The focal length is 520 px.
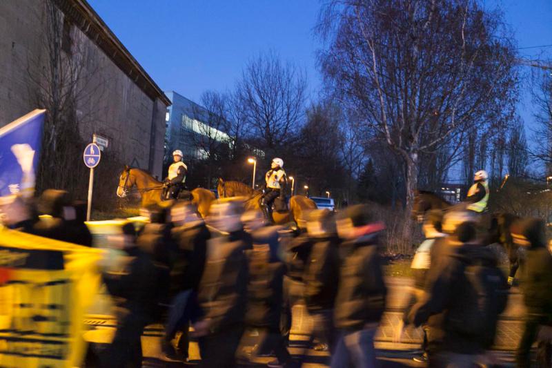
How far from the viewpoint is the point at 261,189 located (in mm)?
13930

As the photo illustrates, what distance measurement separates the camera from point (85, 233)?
21.9ft

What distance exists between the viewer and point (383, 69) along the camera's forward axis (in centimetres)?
2055

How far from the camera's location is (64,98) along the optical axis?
23.2 meters

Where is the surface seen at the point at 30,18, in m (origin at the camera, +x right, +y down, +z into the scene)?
(-10.22, -6.88, 21.59)

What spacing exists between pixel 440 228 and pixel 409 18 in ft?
49.2

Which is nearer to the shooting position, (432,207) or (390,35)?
(432,207)

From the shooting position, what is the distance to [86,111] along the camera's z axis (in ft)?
93.4

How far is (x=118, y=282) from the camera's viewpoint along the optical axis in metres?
4.68

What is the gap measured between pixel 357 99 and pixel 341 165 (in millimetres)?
32100

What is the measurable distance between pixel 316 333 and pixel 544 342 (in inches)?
97.4

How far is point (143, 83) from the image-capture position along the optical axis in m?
43.2

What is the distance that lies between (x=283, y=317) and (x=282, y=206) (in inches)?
274

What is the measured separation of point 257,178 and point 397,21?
72.1 ft

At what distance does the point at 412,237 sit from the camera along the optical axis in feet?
58.0

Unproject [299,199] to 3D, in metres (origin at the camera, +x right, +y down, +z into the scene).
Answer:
(0.61, 0.39, 13.26)

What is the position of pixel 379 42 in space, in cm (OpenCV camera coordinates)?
(402, -552, 2027)

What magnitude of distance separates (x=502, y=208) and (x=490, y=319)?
25.6m

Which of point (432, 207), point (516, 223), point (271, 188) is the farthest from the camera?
point (271, 188)

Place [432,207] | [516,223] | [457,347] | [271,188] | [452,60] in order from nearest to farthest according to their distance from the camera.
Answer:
[457,347] < [516,223] < [432,207] < [271,188] < [452,60]

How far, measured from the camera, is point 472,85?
19625 millimetres

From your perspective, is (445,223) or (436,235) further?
(436,235)
